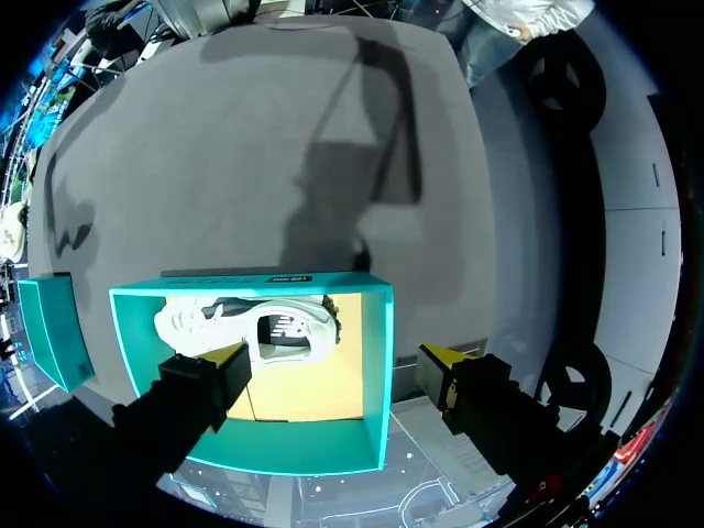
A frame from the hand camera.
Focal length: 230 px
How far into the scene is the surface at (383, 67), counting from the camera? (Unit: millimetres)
In this image, the depth of the surface at (383, 67) is roughly 343 mm.
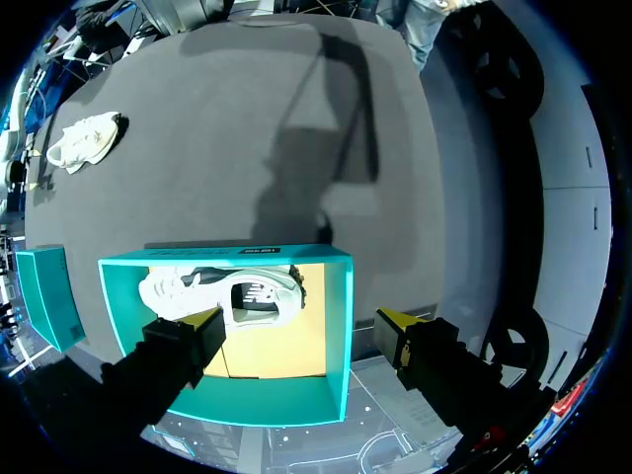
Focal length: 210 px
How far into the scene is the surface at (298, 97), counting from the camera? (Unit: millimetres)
In this image, the depth of the surface at (298, 97) is roughly 342 mm.
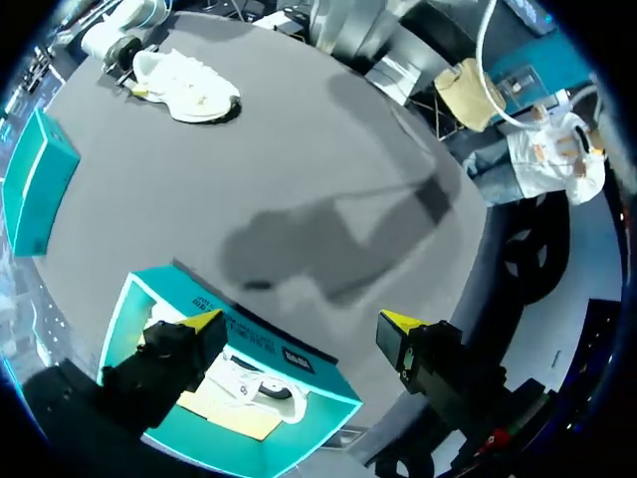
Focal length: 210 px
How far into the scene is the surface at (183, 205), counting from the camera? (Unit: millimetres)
In this image, the depth of the surface at (183, 205) is roughly 323 mm.
